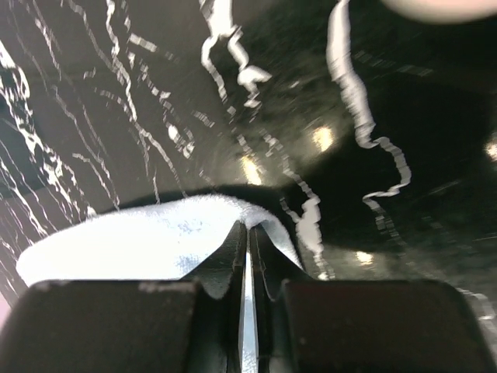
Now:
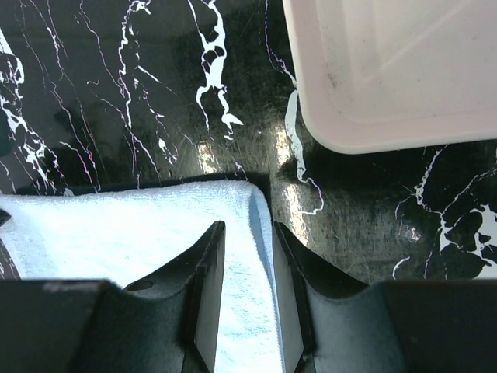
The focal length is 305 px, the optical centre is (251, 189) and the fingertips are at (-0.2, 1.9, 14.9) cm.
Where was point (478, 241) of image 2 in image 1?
out of view
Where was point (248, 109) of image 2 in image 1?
[273, 54]
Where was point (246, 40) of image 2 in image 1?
out of view
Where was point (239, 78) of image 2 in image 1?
[257, 8]
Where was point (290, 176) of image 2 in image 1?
[348, 140]
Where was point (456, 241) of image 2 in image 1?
out of view
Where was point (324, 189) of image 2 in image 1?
[411, 147]
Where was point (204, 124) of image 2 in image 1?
[217, 93]
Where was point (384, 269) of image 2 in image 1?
out of view
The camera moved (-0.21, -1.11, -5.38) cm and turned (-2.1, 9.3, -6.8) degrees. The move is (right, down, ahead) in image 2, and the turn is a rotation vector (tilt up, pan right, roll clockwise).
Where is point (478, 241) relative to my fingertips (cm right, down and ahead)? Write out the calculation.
Same point in image 1: out of view, so can't triangulate
Depth ≈ 13.9 cm
Right of the camera ≈ 10.5 cm
Down from the camera ≈ 2.4 cm
From the fingertips = (right, down, depth) - fingertips = (10.5, 2.4, 13.9) - (-0.2, 1.9, 14.9) = (10.7, 0.5, -1.0) cm
Between the fingers? no
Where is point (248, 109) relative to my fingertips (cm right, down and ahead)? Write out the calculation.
Same point in image 1: (273, 54)
Lens distortion: small
With the camera's turn undone = (273, 54) rotated by (2.1, -9.3, 6.8) degrees = (240, 41)
Disparity in y = 41 - 109 = -68 px
Pixels from centre = 41 - 189 = -148 px
Depth = (focal length × move down - pixels from centre × move ahead) / disparity = (305 × (-1.11) - (-148) × (-5.38)) / (-68) = (-338.55 - 796.24) / (-68) = -1134.79 / (-68) = 16.7 cm
Right of the camera = (x - centre x) × depth / focal length = (248 - 251) × 16.7 / 305 = -0.2 cm
Down from the camera = (y - centre y) × depth / focal length = (109 - 189) × 16.7 / 305 = -4.4 cm
From the fingertips = (right, down, depth) - fingertips = (-0.2, -4.4, 16.7) - (-0.2, 1.9, 14.9) = (0.0, -6.3, 1.8) cm
Between the fingers? no
